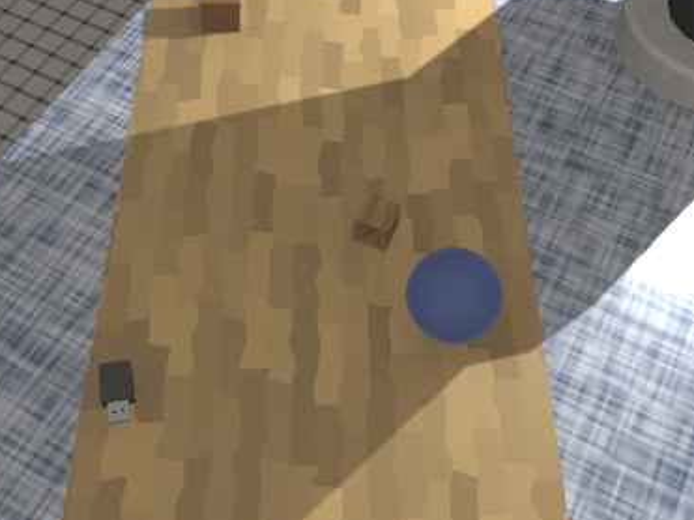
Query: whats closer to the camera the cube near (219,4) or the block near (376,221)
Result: That would be the block.
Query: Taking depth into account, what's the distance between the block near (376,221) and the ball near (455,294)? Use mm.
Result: Somewhere around 85 mm.
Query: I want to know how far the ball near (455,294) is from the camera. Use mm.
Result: Depth: 535 mm.
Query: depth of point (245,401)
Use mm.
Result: It's about 548 mm away.
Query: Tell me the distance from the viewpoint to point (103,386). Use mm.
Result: Its depth is about 536 mm.
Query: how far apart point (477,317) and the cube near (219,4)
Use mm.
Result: That's roughly 316 mm.
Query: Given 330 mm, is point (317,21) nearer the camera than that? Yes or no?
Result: no
